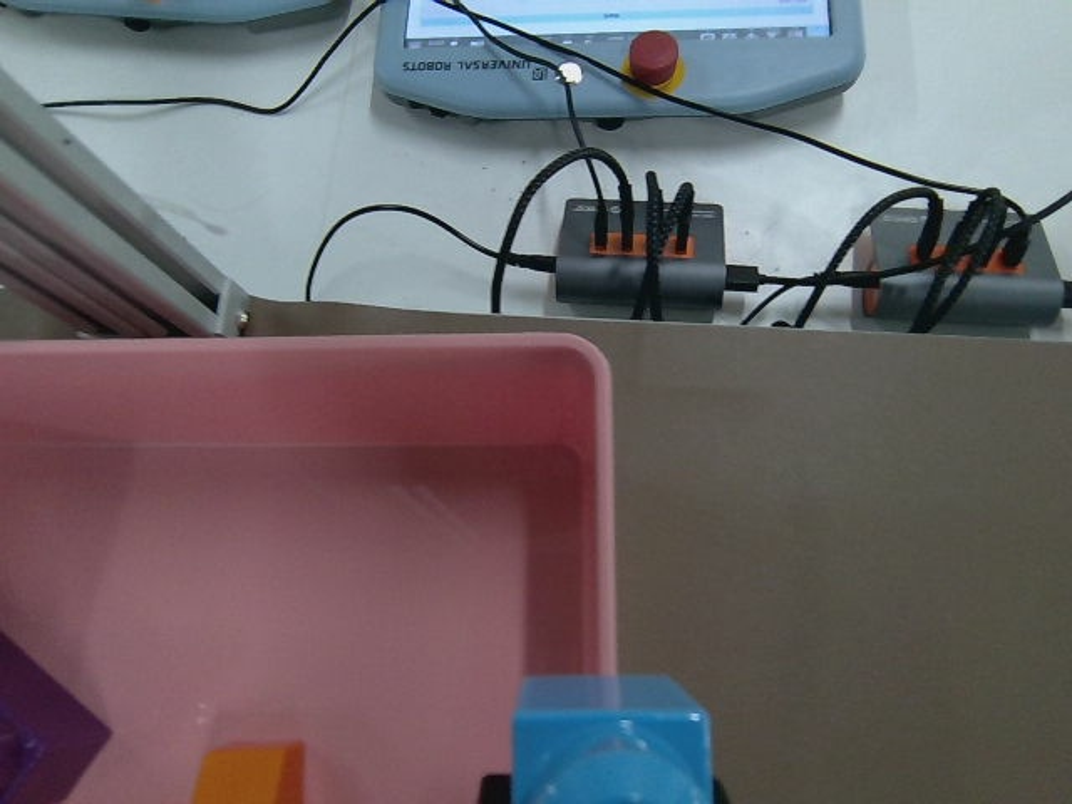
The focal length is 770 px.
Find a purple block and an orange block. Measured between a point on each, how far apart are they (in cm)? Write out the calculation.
Purple block: pixel (51, 736), depth ~ 28.1 cm
Orange block: pixel (240, 774), depth ~ 28.3 cm
Difference in the image plane ~ 7.0 cm
Depth difference = 28.3 - 28.1 = 0.2 cm
Distance = sqrt(difference in the image plane**2 + depth difference**2) = sqrt(7.0**2 + 0.2**2) = 7.0 cm
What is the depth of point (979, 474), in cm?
31.1
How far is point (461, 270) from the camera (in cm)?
47.7
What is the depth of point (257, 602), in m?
0.32
